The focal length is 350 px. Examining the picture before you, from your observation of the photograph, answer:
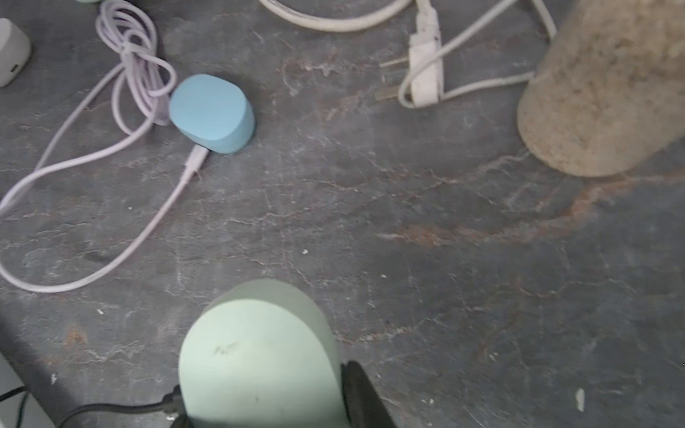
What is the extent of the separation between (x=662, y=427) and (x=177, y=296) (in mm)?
271

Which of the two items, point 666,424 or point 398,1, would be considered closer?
point 666,424

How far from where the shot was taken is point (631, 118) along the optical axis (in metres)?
0.171

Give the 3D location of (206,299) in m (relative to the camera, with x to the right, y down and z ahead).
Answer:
(-0.091, 0.053, 0.216)

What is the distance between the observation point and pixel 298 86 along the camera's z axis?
0.282 metres

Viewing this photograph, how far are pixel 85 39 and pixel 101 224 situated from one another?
0.228m

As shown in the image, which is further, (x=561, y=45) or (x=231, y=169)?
(x=231, y=169)

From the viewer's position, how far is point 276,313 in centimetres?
7.5

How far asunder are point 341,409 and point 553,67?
0.183 meters

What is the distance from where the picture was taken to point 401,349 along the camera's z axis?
0.674 ft

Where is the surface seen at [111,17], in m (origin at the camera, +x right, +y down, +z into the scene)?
(-0.203, -0.161, 0.280)

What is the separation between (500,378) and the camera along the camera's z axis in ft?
0.659

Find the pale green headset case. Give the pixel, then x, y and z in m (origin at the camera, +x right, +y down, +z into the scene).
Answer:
[262,399], at (-0.019, 0.040, 0.075)

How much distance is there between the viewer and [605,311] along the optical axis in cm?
21.7

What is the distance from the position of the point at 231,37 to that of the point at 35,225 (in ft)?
0.721

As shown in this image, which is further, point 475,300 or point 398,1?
point 398,1

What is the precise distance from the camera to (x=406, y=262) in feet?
0.748

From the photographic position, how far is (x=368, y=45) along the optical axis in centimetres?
29.4
